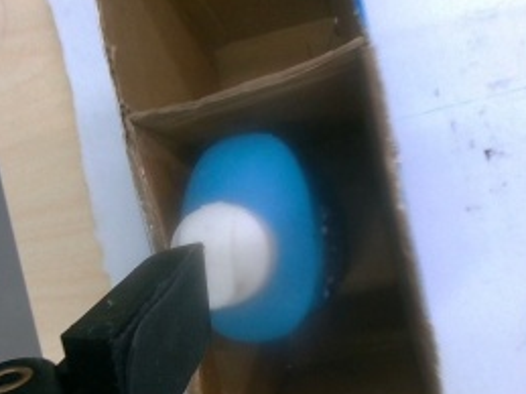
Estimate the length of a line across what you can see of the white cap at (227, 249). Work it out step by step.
Physical size ≈ 3.1 cm
Endpoints: (203, 208), (254, 293)
Size in pixels = √((254 − 203)² + (293 − 208)²) = 99 px
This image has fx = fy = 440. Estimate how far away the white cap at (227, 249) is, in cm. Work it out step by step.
Distance = focal length × physical size / size in pixels = 440 × 3.1 / 99 = 13.8 cm
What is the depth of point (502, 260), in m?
0.32
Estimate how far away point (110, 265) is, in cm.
35.4
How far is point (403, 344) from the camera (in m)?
0.32
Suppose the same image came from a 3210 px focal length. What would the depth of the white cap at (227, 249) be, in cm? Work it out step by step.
Distance = focal length × physical size / size in pixels = 3210 × 3.1 / 99 = 100.5 cm
